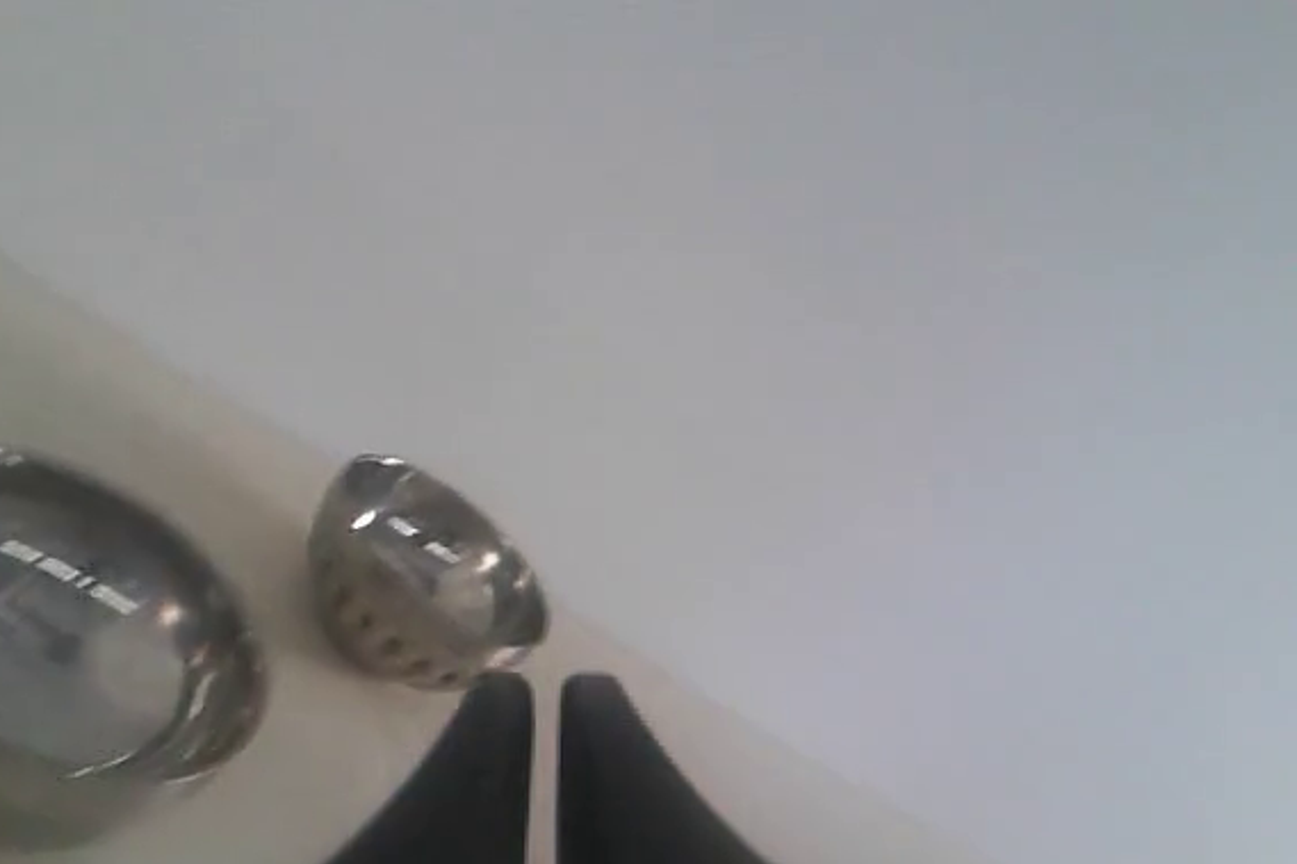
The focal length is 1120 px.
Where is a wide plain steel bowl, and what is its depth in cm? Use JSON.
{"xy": [53, 664], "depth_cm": 38.2}
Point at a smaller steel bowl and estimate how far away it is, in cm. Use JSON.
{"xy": [427, 600], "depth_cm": 51.8}
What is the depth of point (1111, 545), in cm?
80.9
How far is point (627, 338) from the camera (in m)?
0.69
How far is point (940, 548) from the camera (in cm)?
79.4
